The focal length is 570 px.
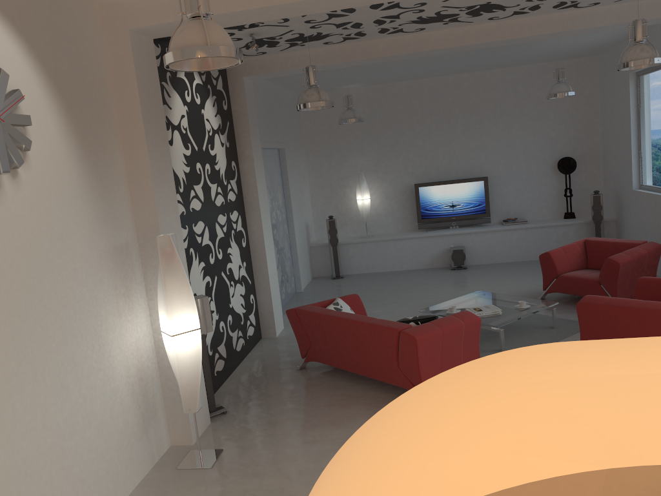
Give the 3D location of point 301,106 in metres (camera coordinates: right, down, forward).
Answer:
(-0.28, -1.37, 5.56)

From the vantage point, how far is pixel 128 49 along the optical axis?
13.9 feet

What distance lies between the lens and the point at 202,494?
13.1 feet

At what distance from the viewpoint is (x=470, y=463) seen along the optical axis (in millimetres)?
891

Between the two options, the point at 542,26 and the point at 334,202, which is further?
the point at 334,202

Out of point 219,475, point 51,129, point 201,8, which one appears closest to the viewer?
point 201,8

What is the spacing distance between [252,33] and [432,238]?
5.96m

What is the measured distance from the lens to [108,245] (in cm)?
409

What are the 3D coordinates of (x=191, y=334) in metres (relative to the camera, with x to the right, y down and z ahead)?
(-1.03, 0.64, 4.24)

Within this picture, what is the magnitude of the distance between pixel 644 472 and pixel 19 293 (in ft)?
10.5

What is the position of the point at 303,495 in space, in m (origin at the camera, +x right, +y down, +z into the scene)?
(-0.18, 1.65, 3.83)

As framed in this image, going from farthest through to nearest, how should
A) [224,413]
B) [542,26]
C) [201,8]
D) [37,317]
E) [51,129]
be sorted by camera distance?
[542,26] > [224,413] > [51,129] > [37,317] > [201,8]

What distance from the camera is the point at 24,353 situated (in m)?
3.16

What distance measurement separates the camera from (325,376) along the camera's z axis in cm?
589

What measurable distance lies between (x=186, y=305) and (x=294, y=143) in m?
6.63

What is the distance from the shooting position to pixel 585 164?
34.6 ft

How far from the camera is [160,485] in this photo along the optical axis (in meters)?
4.15

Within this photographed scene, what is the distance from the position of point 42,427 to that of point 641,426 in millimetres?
3281

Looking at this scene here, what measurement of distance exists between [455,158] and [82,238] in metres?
8.32

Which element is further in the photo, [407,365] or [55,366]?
[407,365]

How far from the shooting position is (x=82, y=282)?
3739 mm

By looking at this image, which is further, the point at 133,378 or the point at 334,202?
the point at 334,202

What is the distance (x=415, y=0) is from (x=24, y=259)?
385 cm
